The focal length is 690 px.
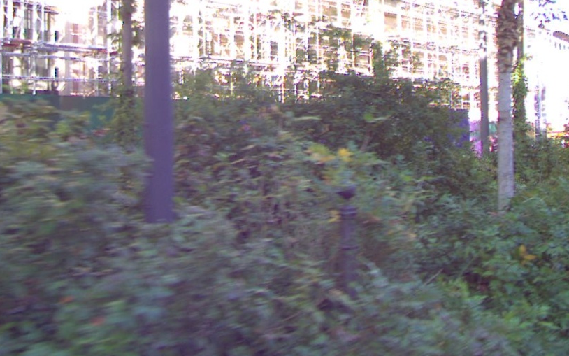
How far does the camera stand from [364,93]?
720 centimetres

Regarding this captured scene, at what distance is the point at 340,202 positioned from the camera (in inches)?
228

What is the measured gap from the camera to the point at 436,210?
6068mm

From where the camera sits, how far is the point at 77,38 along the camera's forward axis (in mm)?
22889

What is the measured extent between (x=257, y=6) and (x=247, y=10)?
94 cm

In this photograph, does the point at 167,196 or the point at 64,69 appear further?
the point at 64,69

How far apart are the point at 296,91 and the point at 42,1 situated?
58.9ft

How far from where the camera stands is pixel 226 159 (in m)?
6.46

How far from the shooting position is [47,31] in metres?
22.6

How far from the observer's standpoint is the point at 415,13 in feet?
132

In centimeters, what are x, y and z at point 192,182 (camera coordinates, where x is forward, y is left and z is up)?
(526, 70, -3)

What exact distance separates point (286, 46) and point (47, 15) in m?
17.0

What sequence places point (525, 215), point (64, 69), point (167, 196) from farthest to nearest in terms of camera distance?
point (64, 69) > point (525, 215) > point (167, 196)

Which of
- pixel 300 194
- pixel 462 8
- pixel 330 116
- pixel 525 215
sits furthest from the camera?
pixel 462 8

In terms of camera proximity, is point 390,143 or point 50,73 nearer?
point 390,143

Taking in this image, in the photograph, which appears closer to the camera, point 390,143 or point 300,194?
point 300,194

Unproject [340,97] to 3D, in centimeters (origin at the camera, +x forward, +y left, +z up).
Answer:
(688, -54, 76)

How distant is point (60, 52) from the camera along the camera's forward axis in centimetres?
2275

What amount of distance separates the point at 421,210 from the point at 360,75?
171 cm

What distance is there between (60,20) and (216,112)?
17842 mm

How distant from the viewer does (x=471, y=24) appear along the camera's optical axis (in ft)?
135

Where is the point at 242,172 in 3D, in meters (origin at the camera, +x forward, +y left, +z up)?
(4.58, 0.28, 0.04)

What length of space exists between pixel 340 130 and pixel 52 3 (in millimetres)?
14630
